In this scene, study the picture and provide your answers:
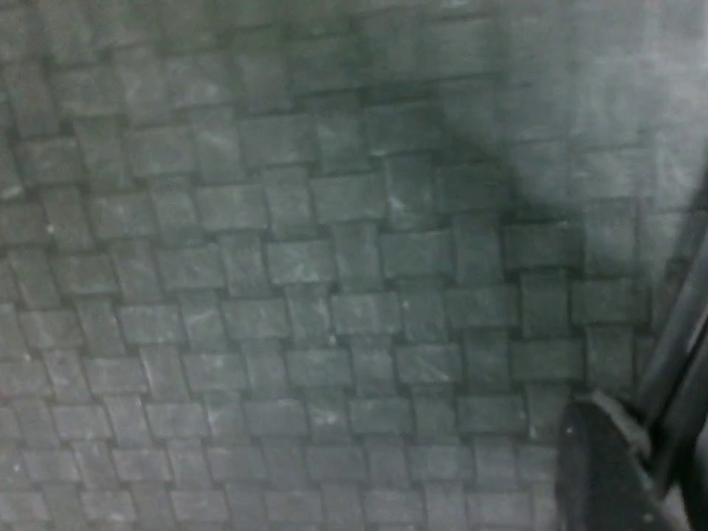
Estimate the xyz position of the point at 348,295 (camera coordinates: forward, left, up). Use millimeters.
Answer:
(120, 1, -5)

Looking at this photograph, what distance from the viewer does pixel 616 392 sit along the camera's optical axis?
0.377 ft

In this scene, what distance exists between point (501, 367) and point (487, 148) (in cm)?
3.9

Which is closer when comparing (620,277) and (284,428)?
(620,277)

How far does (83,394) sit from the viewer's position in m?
0.139

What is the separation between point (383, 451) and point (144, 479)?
0.171ft

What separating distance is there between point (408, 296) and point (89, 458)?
7.9cm

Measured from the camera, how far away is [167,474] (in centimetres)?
14.2

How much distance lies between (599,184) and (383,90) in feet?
0.123

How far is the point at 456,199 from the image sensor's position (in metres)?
0.110

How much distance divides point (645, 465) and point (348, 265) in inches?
2.50

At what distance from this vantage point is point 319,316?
0.122 m

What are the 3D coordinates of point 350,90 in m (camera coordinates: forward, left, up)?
(0.107, 0.000, 0.028)

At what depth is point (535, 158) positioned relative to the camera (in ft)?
0.343

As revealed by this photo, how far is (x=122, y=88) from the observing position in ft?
0.379

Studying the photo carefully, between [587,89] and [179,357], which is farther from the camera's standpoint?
[179,357]

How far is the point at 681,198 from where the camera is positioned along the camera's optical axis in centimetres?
10.2

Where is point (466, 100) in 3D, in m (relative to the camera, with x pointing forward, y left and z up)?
(0.104, -0.018, 0.026)

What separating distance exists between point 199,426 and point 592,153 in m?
0.091

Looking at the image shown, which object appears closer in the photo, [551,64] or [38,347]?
[551,64]

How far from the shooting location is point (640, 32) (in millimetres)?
96
